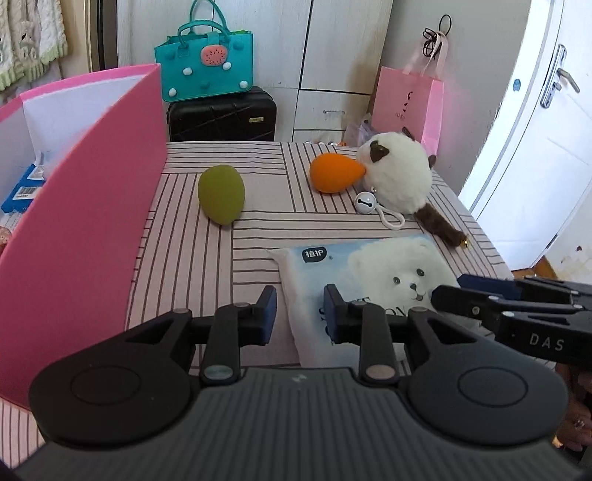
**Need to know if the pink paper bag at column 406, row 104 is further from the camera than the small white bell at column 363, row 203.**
yes

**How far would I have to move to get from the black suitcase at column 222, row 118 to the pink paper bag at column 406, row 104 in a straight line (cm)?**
About 57.9 centimeters.

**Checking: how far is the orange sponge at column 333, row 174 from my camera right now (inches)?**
I'd say 9.8 inches.

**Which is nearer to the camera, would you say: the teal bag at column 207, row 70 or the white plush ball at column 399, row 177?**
That would be the white plush ball.

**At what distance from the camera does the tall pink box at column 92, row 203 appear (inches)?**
Estimated at 4.3 inches.

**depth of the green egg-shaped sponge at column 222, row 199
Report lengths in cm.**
Estimated at 20.3 centimeters.

